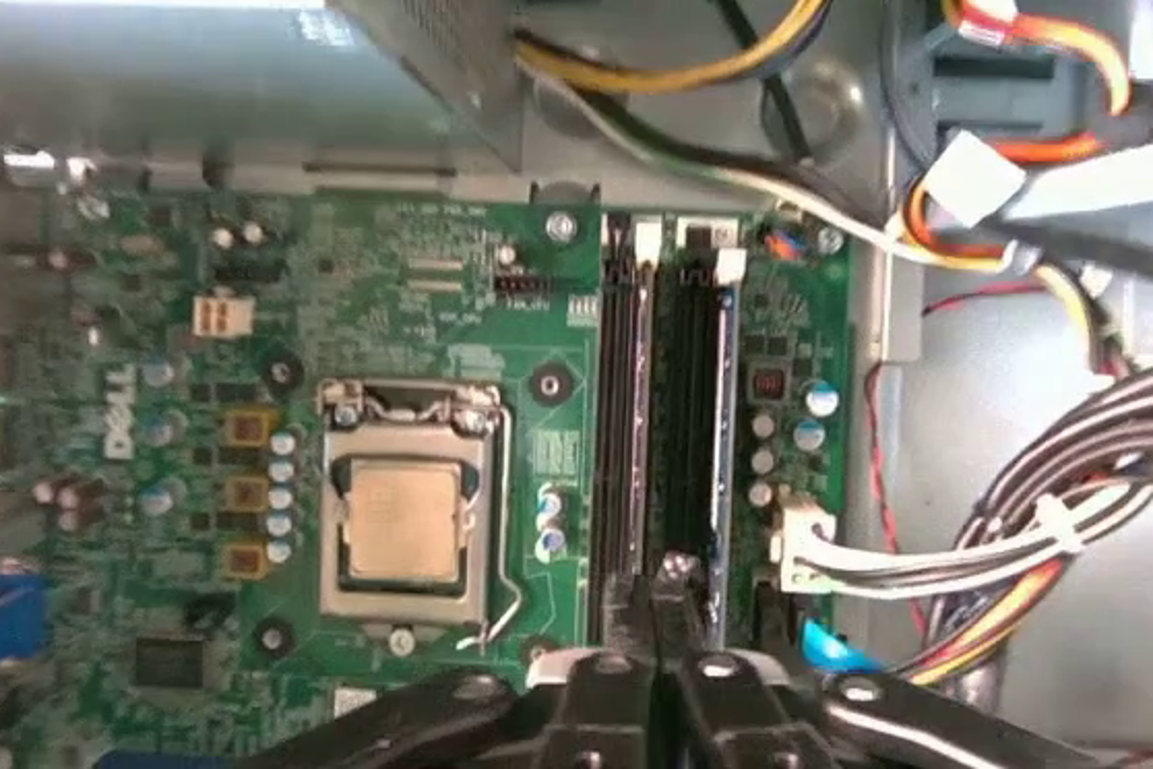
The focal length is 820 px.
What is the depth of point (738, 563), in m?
0.214
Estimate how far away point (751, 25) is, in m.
0.231
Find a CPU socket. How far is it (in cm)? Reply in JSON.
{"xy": [408, 515], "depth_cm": 22.1}
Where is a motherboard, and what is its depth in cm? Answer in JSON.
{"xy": [339, 447], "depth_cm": 22.3}
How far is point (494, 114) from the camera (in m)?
0.187
